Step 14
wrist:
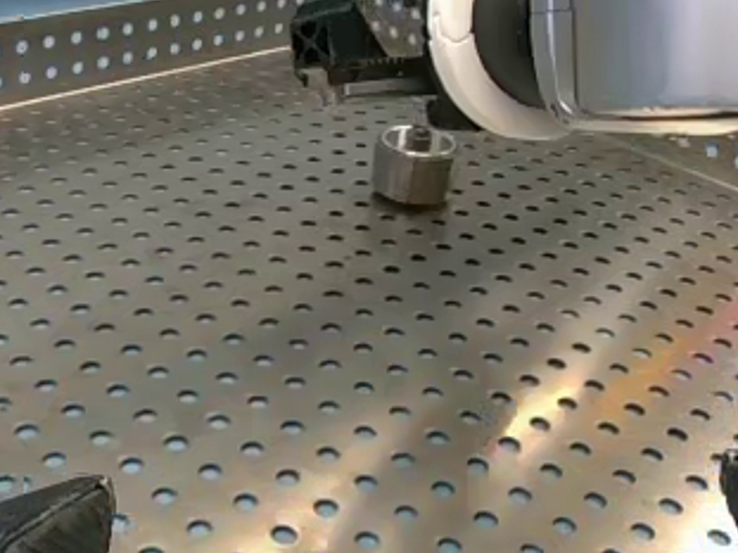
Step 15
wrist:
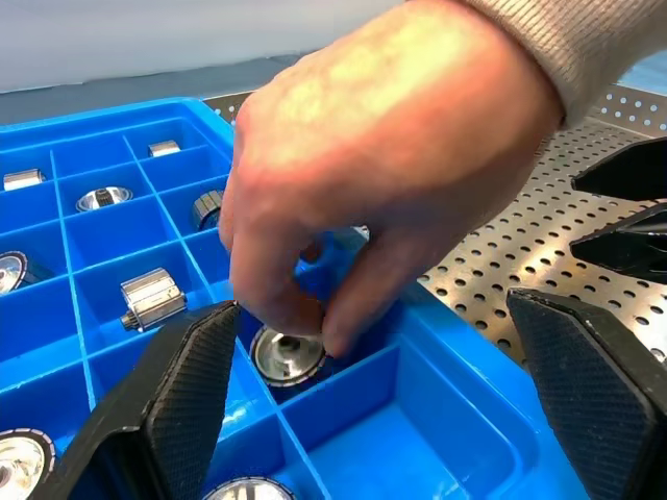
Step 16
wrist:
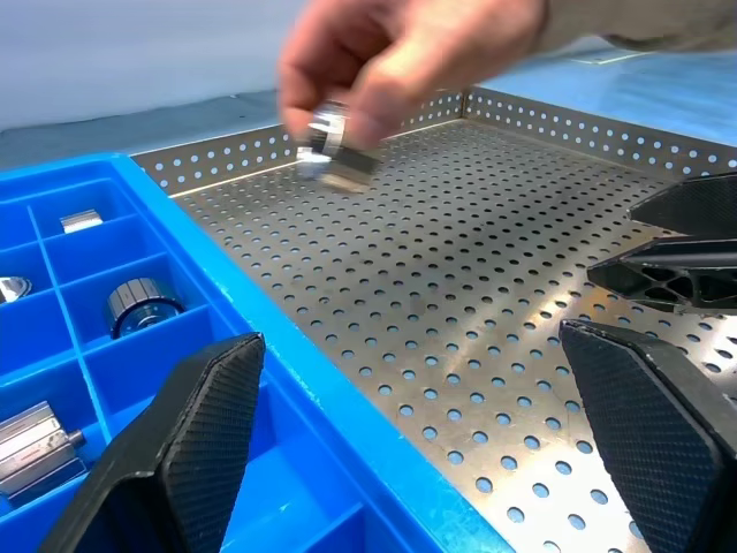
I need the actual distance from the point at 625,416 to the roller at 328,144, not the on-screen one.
14.9 cm
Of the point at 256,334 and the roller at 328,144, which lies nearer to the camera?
The point at 256,334
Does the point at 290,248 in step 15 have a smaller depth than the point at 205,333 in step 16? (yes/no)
Yes
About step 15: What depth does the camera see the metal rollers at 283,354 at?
17.7 cm
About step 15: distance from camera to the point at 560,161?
37.0 cm
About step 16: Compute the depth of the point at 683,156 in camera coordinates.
39.5 cm
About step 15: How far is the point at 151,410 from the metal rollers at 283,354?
11.7 cm
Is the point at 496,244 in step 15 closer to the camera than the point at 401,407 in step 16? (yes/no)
No
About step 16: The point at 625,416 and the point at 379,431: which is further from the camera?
The point at 379,431
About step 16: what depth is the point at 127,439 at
6.5 cm
